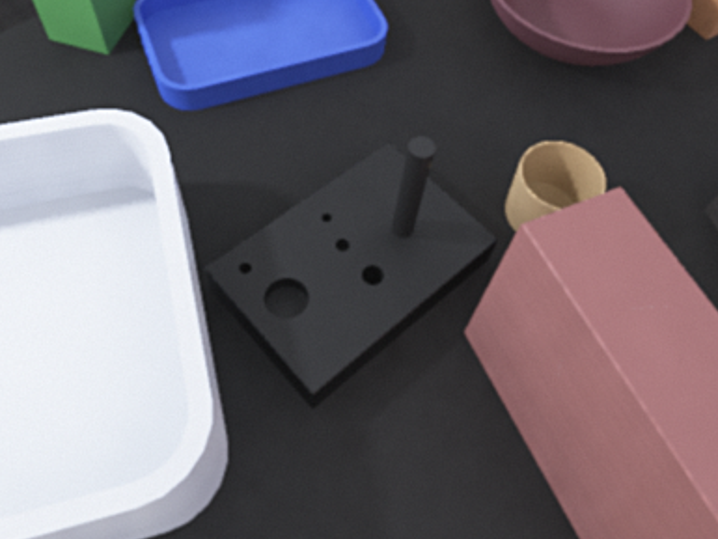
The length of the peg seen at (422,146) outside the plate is 0.068 metres.
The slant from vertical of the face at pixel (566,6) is 90°.
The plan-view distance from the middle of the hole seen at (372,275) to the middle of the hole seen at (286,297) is 0.044 metres.
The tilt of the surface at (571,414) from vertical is 0°.
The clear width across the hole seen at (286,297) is 0.022 metres.
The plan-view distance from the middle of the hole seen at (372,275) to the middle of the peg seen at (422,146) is 0.032 metres.
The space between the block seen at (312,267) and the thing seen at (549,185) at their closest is 0.025 metres.
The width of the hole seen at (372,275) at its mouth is 0.011 metres.
